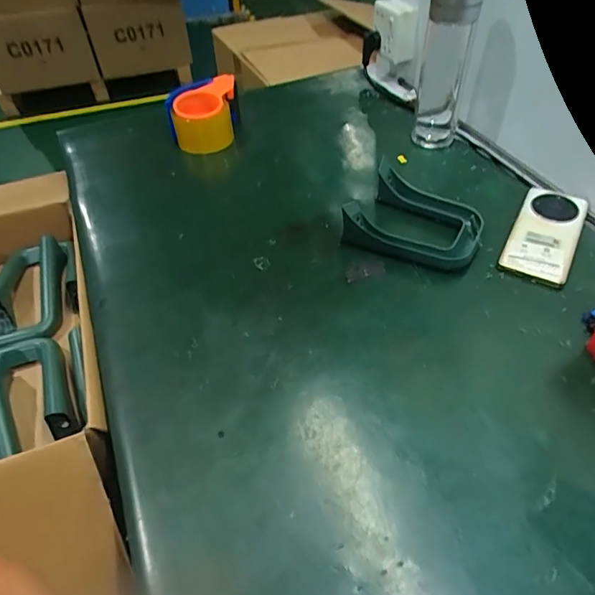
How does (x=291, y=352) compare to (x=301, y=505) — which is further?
(x=291, y=352)

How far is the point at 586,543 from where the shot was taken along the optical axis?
34.9cm

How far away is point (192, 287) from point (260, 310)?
0.094m

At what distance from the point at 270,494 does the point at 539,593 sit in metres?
0.211

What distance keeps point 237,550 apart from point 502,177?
0.598 meters

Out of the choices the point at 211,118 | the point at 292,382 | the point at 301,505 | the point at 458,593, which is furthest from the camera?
the point at 211,118

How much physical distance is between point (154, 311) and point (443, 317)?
0.330m

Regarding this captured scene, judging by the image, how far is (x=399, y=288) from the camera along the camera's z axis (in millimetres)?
533

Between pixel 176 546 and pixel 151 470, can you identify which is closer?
pixel 176 546

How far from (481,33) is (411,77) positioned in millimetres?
263

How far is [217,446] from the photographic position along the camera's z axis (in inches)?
16.15

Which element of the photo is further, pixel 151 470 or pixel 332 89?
pixel 332 89

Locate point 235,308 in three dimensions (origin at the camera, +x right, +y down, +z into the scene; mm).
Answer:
(-71, 12, 516)

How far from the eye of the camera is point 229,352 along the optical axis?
0.481m

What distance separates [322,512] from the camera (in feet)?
1.232

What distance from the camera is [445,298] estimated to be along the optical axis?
1.718ft

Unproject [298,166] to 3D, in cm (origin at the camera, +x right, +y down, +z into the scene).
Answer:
(0.1, -20.9, 71.5)

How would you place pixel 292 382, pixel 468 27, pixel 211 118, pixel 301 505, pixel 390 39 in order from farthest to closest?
pixel 390 39
pixel 211 118
pixel 468 27
pixel 292 382
pixel 301 505

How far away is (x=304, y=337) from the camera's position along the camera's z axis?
1.601 feet

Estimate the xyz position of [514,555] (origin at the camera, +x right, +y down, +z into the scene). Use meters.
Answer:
(0.166, 0.197, 0.349)

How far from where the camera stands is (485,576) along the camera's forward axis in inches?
13.45

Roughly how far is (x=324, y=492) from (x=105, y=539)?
22.4 cm

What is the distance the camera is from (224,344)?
0.487 metres
